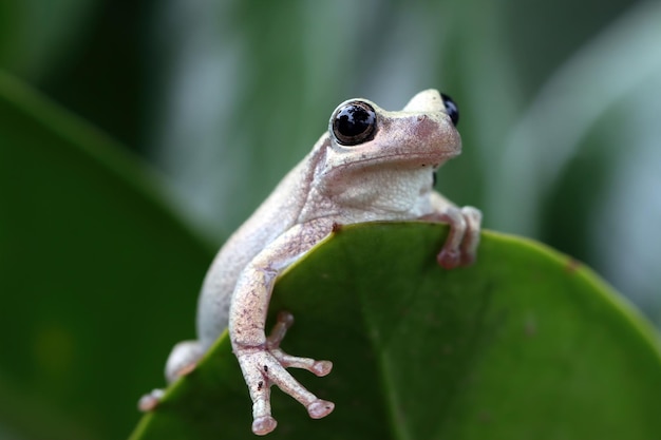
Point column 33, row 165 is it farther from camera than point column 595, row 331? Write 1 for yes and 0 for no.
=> 1
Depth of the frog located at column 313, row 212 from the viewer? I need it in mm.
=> 134 mm
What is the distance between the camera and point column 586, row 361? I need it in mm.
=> 132 mm
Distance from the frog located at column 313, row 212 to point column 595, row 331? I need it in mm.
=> 32 mm
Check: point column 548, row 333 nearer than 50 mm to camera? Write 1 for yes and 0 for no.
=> 0
